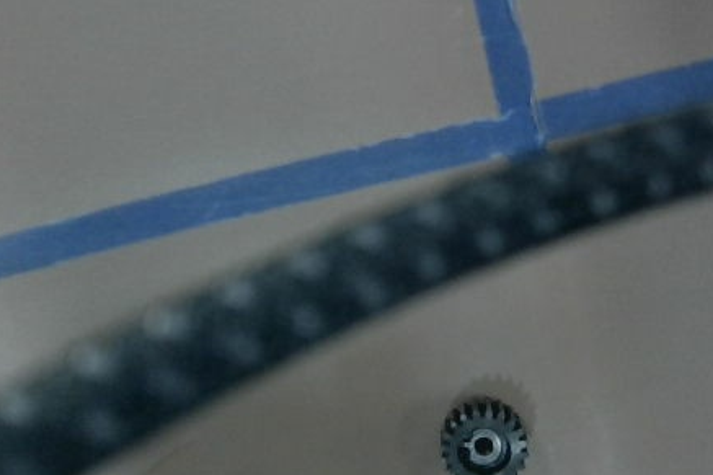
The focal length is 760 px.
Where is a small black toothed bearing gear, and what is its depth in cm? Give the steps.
Location: (483, 431)
Opposite edges: (443, 458), (525, 430)
Apparent size = √((525 − 443)² + (458 − 430)²) = 87 px
True size ≈ 2.2 cm
Depth = focal length × true size ÷ apparent size = 760 × 2.2 ÷ 87 = 19.2 cm
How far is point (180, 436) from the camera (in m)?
0.196
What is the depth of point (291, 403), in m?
0.194
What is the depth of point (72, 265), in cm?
18.9
